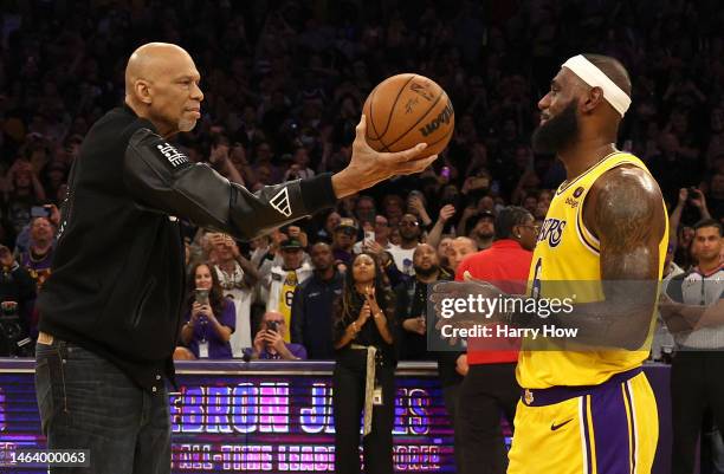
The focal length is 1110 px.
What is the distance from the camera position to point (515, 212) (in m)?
7.24

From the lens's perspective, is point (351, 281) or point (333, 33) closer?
point (351, 281)

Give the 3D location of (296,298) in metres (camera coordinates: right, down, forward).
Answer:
(-0.51, 0.48, 8.63)

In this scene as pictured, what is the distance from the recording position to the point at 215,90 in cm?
1380

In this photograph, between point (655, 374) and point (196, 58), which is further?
point (196, 58)

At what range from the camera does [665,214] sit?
353cm

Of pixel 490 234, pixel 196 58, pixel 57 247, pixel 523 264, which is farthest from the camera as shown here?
pixel 196 58

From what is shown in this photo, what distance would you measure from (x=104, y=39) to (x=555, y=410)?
12007 mm

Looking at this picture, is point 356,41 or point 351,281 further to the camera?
point 356,41

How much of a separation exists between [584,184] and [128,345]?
62.0 inches

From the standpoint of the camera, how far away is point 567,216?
12.1 feet

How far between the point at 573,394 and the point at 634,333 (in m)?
0.30

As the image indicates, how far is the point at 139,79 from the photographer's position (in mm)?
3570

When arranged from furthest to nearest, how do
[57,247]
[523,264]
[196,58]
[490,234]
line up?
[196,58], [490,234], [523,264], [57,247]

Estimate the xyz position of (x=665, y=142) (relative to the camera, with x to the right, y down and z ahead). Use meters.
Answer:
(3.50, -1.09, 12.76)

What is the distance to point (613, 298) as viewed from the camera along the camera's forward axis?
3.47m

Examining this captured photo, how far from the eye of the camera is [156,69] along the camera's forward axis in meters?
3.55

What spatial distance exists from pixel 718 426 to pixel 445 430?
6.16 ft

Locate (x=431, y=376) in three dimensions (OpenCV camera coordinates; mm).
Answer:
(499, 1007, 7988)

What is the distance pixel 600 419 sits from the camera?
11.7ft

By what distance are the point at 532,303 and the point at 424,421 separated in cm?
434

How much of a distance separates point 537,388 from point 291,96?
10.8 m

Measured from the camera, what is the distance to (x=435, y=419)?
795cm
